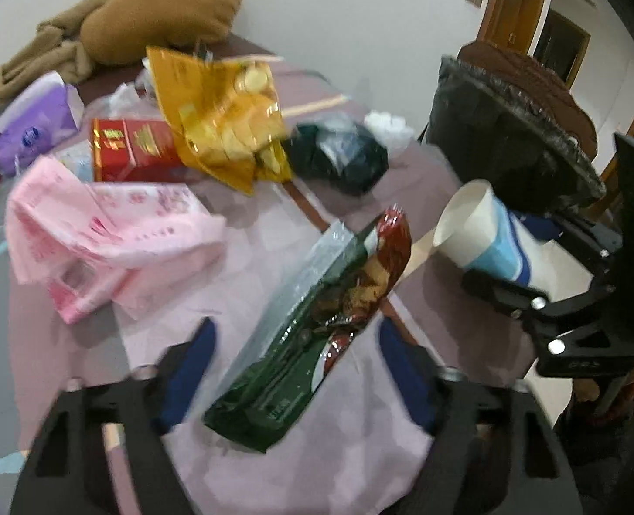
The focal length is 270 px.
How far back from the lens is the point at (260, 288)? Roughly 5.9 in
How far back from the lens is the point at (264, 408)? Roughly 3.6 in
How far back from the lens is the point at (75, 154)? Roughly 5.7 in
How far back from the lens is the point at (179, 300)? Roughly 5.4 in
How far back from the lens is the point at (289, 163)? Roughly 7.6 in
